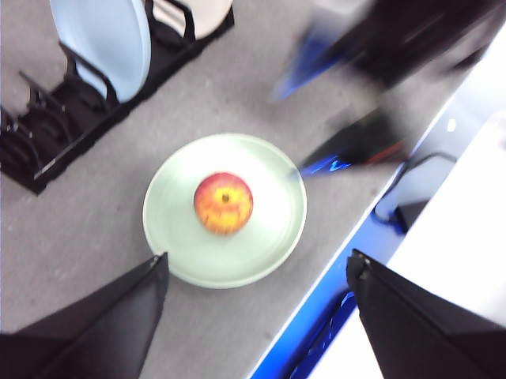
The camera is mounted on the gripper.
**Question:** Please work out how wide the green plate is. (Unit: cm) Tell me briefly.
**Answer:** I'd put it at 20.0 centimeters.

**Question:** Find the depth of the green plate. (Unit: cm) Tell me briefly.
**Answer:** Around 43.5 centimeters.

